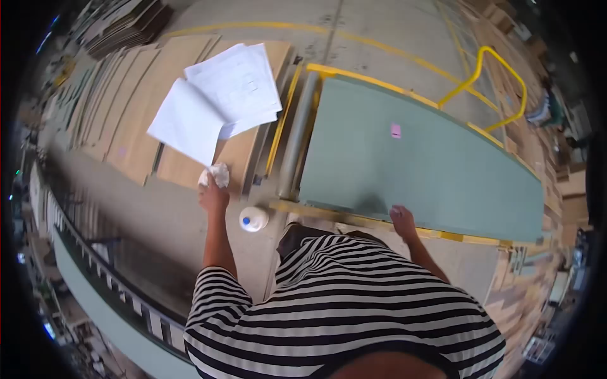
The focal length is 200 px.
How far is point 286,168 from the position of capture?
758 millimetres

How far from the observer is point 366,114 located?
0.707 metres

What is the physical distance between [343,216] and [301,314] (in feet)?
1.874

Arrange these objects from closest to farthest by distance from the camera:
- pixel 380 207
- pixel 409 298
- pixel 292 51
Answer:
pixel 409 298, pixel 380 207, pixel 292 51

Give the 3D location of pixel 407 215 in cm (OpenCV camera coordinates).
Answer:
(30.7, 10.5, 52.8)

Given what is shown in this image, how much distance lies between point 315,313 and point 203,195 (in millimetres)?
497

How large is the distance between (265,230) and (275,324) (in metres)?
1.185

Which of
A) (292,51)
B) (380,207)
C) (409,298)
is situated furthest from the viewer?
(292,51)

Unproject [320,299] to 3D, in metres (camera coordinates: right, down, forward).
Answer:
(0.016, 0.134, 0.188)

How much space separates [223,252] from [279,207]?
34.0 centimetres

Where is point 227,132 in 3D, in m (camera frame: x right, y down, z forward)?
(-0.295, -0.181, 0.669)

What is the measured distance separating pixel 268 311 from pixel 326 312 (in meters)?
0.071

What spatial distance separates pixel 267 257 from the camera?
4.365 feet

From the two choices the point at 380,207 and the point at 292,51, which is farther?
the point at 292,51

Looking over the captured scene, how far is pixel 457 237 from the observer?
2.477ft

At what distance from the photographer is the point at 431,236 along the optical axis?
2.437 ft

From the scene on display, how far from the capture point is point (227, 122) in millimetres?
670

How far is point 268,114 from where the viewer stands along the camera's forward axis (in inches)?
27.28

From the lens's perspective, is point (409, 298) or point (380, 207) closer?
point (409, 298)

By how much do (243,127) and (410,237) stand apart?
67.2cm

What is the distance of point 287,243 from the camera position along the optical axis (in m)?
0.611

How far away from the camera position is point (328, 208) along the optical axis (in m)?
0.711
